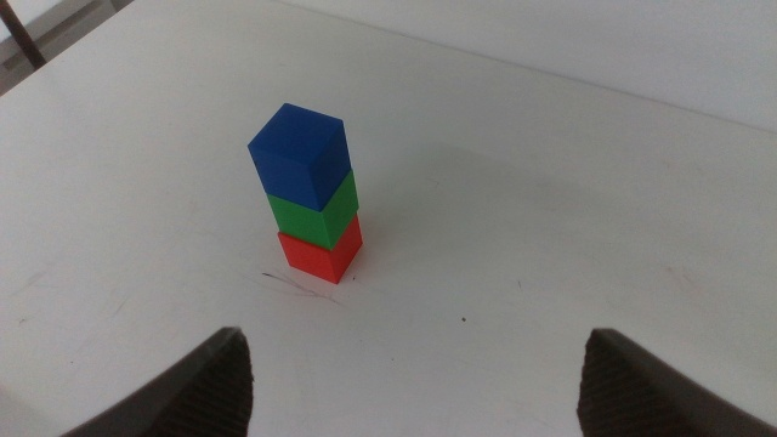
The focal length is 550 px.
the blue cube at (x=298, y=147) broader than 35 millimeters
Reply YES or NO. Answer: YES
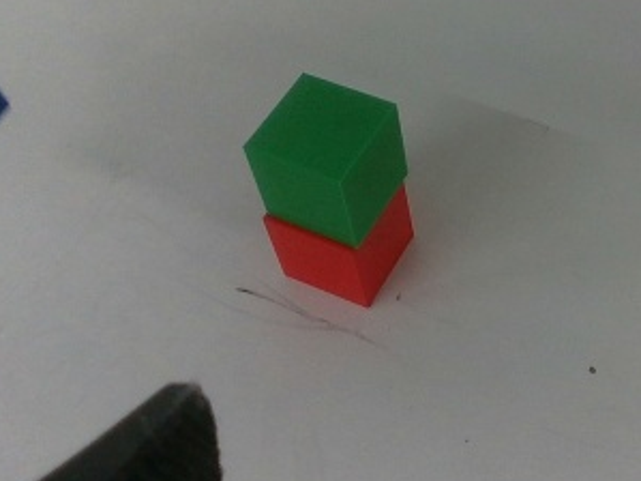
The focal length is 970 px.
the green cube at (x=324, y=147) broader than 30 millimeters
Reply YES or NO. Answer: YES
